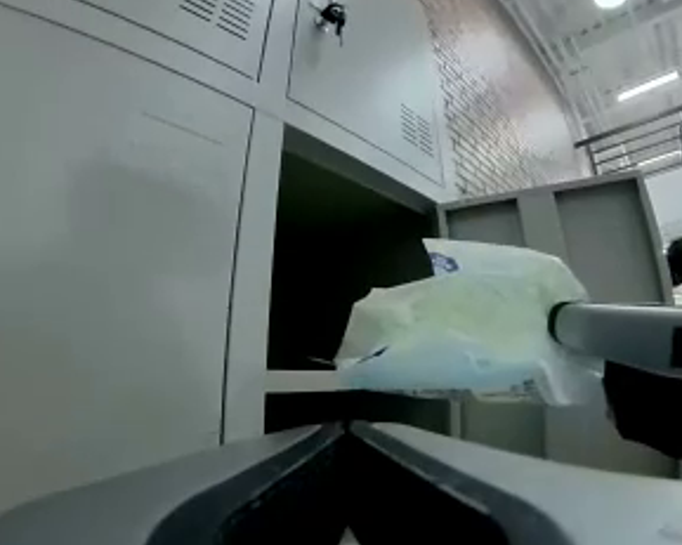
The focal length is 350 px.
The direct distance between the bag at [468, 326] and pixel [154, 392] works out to 18.3 centimeters.
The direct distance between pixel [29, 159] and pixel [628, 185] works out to 55.3 centimeters.
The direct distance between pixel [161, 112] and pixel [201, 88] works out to 4.4 centimeters.
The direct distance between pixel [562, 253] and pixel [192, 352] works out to 38.6 centimeters.
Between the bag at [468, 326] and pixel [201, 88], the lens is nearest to the bag at [468, 326].
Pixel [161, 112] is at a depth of 22.1 centimeters.
